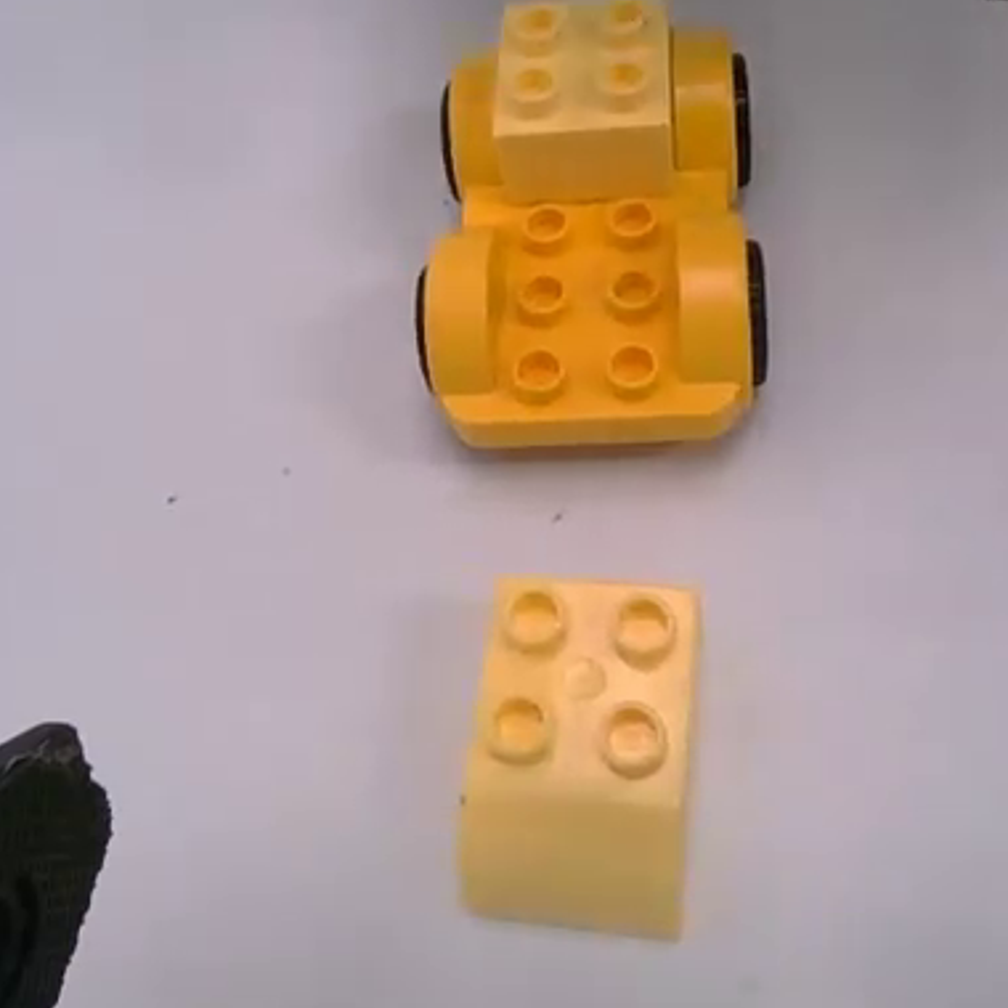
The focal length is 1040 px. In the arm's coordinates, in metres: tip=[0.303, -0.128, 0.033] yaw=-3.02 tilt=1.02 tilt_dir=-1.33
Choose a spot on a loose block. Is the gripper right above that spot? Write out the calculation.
Loose block: pixel (579, 815)
Going straight down, the gripper lands at: (674, 877)
Error right in the image ≈ -0.012 m
Error up in the image ≈ 0.008 m
Image right, in the arm's axes = (cos(yaw), sin(yaw)) = (cos(-3.02), sin(-3.02)) = (-0.993, -0.121)
Image up, in the arm's axes = (-sin(yaw), cos(yaw)) = (0.121, -0.993)
Move = error right × image right + error up × image up = -0.012 × (-0.993, -0.121) + 0.008 × (0.121, -0.993) = (0.013, -0.006) m
Target = tip + move = (0.303, -0.128) + (0.013, -0.006) = (0.316, -0.134) m
Distance to move = √(0.013² + (-0.006)²) = 0.014 m
Lined up (within 0.02 m)? 0.014 < 0.02, so yes
